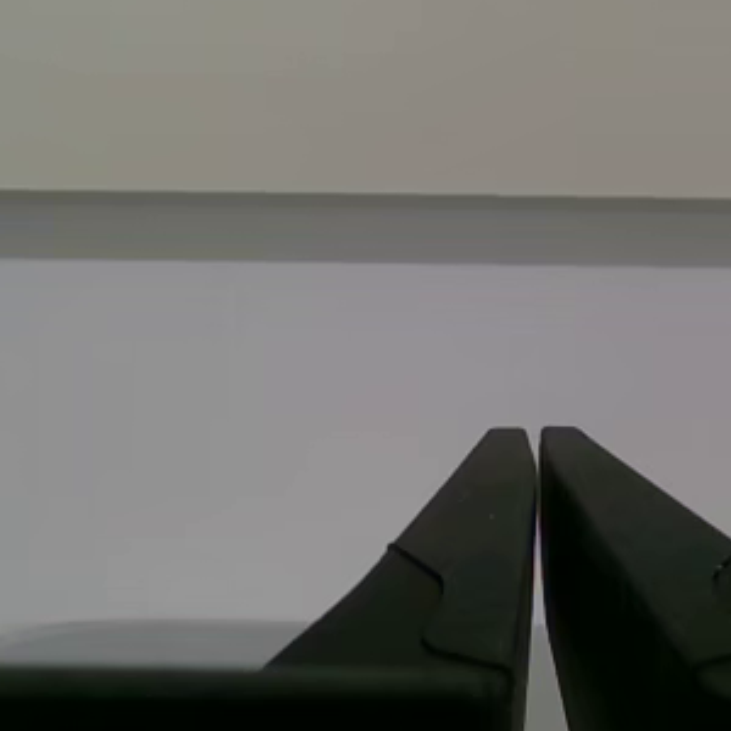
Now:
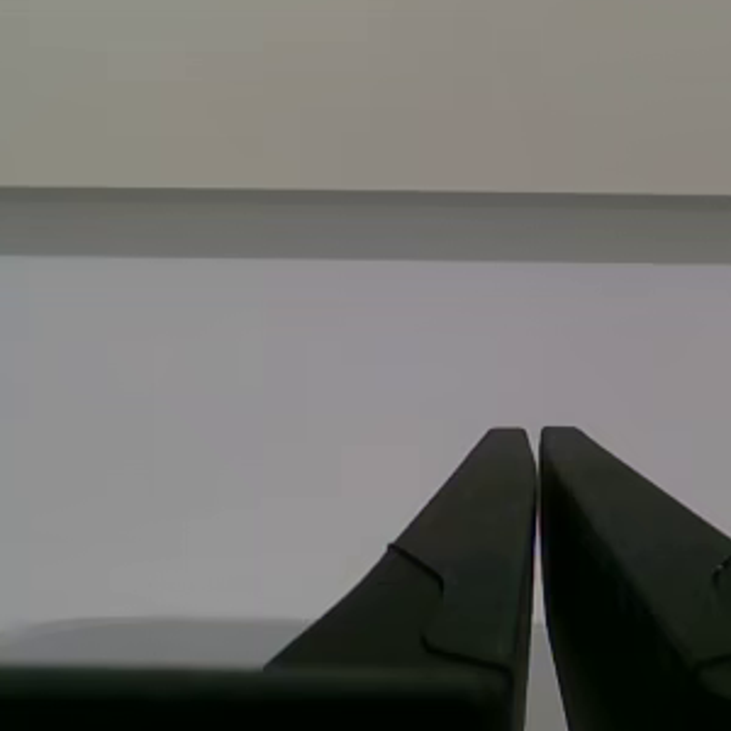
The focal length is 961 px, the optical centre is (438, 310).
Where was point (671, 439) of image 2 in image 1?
[671, 441]
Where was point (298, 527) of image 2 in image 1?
[298, 529]
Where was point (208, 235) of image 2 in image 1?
[208, 237]
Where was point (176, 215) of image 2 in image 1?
[176, 218]
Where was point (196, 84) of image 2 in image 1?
[195, 86]
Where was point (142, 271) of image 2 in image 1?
[142, 274]
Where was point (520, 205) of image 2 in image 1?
[519, 208]
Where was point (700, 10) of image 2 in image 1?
[699, 13]
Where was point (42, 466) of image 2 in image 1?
[43, 468]
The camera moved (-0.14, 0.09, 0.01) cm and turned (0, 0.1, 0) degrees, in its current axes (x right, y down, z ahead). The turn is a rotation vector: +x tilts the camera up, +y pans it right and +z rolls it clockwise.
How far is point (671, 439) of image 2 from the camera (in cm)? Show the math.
Same point in image 1: (671, 441)
Lens distortion: small
Corrected for the turn = (671, 441) rotated by (0, -0.1, 0) degrees = (669, 441)
Shift in x = 669 - 671 = -2 px, too small to triangulate
Depth ≈ 54.0 cm
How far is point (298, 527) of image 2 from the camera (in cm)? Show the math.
Same point in image 1: (298, 529)
Lens distortion: small
Corrected for the turn = (298, 529) rotated by (0, -0.1, 0) degrees = (296, 529)
Shift in x = 296 - 298 = -2 px, too small to triangulate
Depth ≈ 56.2 cm
